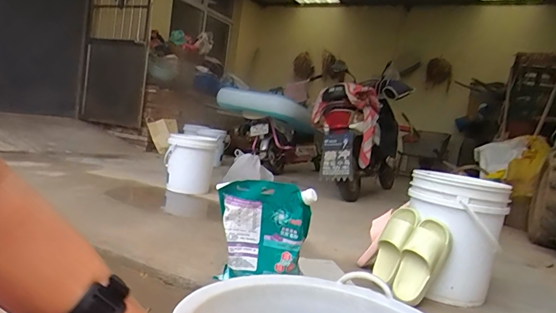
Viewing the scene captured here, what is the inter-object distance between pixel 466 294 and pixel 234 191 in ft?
2.576

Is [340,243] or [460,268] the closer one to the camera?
[460,268]

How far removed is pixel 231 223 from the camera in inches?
44.43

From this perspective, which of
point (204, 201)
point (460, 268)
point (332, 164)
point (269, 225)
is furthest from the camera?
point (332, 164)

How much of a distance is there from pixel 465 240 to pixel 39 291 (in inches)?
47.10

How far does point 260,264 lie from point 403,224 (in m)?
0.502

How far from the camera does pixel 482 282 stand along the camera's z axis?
122.7 cm

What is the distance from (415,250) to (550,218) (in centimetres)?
148.3

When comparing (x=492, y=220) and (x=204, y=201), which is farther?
(x=204, y=201)

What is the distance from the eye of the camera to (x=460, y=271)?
4.090 feet

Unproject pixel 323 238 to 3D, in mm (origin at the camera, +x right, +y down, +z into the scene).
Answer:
(209, 374, 1845)

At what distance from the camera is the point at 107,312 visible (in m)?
0.343

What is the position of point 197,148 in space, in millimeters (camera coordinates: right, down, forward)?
(-477, -45, 2402)

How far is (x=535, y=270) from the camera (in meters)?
1.820

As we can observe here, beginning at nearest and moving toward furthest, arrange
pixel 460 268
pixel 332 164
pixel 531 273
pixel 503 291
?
pixel 460 268
pixel 503 291
pixel 531 273
pixel 332 164

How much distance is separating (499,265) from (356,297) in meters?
1.202

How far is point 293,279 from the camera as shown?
0.975 m

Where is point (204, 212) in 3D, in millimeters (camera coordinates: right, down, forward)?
(-411, 314, 2277)

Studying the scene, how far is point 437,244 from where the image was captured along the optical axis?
3.921ft

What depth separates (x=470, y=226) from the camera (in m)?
1.225

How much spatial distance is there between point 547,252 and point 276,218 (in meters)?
1.872

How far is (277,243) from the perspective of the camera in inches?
44.25

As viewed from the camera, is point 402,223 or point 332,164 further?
point 332,164
